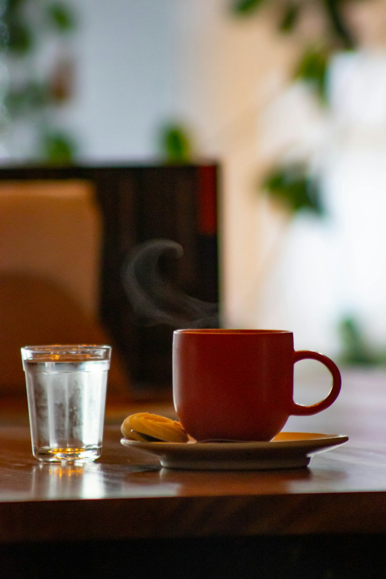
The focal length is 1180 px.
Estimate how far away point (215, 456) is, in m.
0.747
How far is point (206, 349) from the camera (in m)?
0.782
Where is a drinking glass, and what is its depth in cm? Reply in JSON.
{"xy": [66, 400], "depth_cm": 79.7}
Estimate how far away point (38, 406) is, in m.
0.801
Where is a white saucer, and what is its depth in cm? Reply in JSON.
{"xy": [238, 452], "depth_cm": 74.5}
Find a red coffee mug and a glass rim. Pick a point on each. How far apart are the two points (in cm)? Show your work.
Red coffee mug: pixel (239, 383), depth ≈ 77.7 cm
Glass rim: pixel (66, 351), depth ≈ 80.7 cm
Offset across the image ≈ 11.8 cm
Depth offset = 80.7 − 77.7 = 3.0 cm
Distance = √(offset across the image² + depth offset²) = √(11.8² + 3.0²) = 12.2 cm
